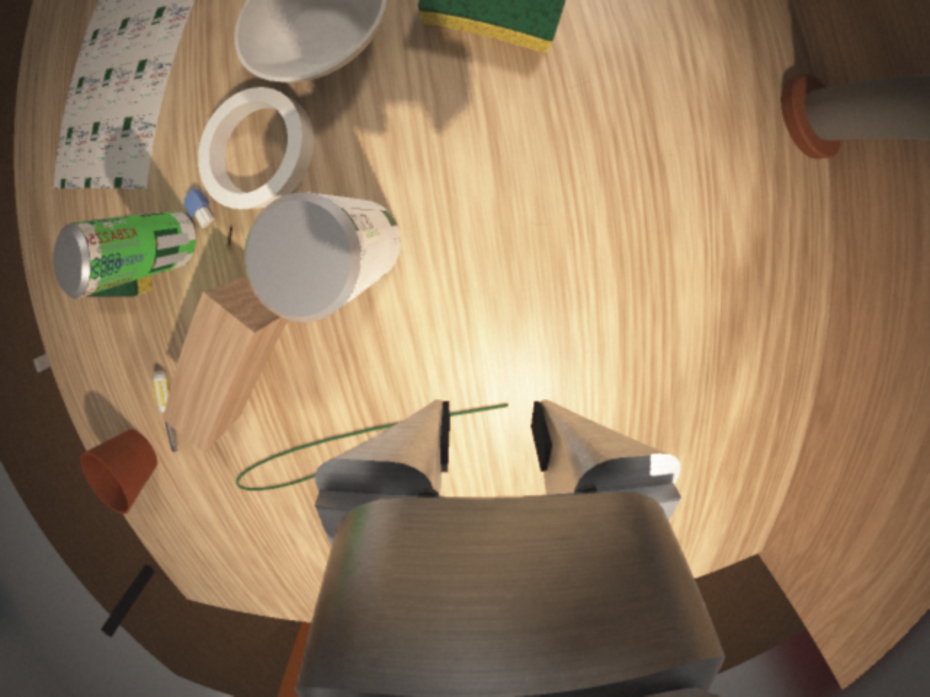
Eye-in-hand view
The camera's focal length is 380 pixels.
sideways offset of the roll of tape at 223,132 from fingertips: left 21.0 centimetres
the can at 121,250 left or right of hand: left
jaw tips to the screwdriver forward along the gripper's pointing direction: 15.6 centimetres
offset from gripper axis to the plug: left 23.8 centimetres, up 7.0 centimetres
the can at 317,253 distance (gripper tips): 11.2 centimetres
